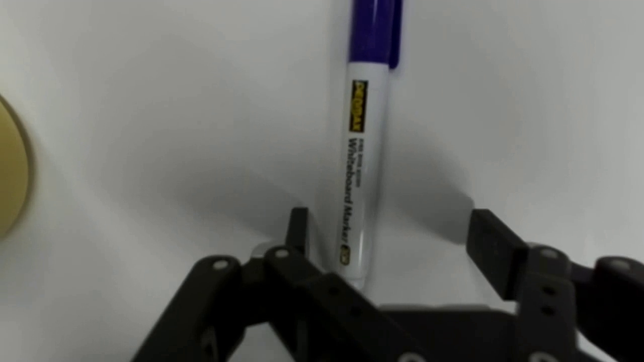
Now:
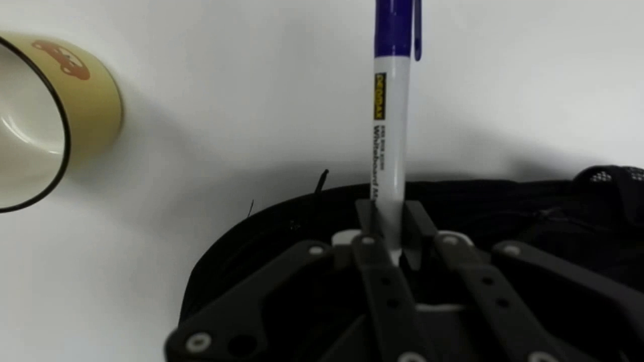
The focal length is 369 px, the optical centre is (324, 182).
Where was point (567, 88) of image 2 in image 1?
out of view
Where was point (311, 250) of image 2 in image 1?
on the gripper
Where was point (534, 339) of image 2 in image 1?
on the gripper
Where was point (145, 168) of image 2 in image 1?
[28, 298]
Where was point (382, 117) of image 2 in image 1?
moved
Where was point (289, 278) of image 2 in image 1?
on the gripper
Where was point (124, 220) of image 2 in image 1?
out of view
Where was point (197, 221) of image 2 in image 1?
out of view
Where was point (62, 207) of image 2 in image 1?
out of view
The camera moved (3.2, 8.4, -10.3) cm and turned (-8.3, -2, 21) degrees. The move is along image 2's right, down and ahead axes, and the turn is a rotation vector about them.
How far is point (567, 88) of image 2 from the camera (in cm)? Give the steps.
In image 1: out of view, so can't triangulate
Estimated depth ≈ 29.9 cm
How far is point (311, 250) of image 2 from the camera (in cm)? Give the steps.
In image 1: it moves with the camera, so can't triangulate
Estimated depth ≈ 11.9 cm
